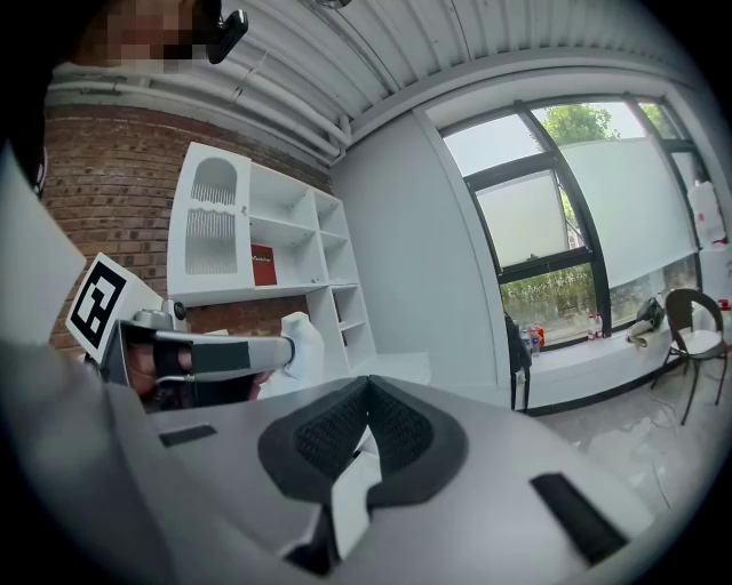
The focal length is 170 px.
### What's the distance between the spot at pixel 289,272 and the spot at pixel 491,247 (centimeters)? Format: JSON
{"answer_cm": 150.4}

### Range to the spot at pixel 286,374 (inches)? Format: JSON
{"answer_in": 5.8}

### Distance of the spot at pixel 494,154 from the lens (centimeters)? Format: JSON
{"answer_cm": 113.3}

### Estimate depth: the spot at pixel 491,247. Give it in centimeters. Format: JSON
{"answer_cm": 119.9}

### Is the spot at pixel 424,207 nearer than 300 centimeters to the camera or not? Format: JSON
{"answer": true}

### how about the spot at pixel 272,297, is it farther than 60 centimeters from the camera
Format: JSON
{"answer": true}

